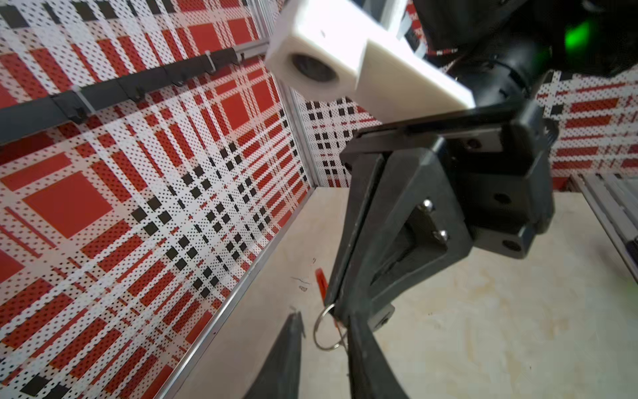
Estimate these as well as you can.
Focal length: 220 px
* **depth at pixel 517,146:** 88 mm.
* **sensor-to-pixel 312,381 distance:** 373 mm.
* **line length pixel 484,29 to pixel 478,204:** 95 mm.
